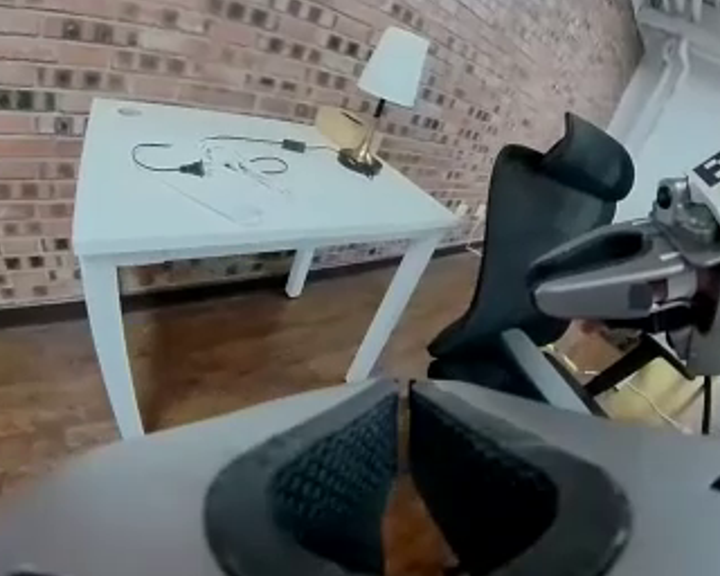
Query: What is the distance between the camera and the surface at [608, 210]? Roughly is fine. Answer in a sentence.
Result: That's 0.81 m.
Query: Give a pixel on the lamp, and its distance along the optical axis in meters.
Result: [392, 84], 0.72 m
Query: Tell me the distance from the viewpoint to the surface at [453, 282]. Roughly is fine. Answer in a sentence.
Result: The camera is 2.10 m from the surface at [453, 282].
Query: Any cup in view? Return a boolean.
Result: false
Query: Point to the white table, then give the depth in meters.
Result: [244, 246], 0.53 m
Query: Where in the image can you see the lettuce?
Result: This photo doesn't show any lettuce.
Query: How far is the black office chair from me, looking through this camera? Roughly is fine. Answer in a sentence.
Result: The camera is 0.76 m from the black office chair.
